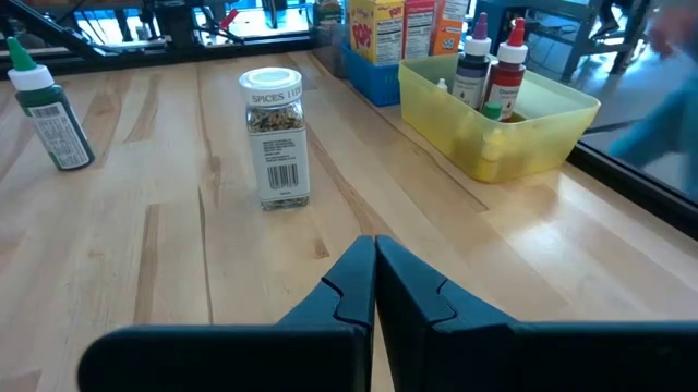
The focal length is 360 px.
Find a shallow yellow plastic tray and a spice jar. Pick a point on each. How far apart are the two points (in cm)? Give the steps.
Shallow yellow plastic tray: pixel (500, 151), depth ≈ 30.9 cm
Spice jar: pixel (273, 87), depth ≈ 24.2 cm
Offset across the image ≈ 18.7 cm
Depth offset = 30.9 - 24.2 = 6.7 cm
Total distance = √(offset across the image² + depth offset²) = √(18.7² + 6.7²) = 19.9 cm
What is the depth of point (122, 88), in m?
0.524
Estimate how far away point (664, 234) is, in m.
0.281
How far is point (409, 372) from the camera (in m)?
0.074
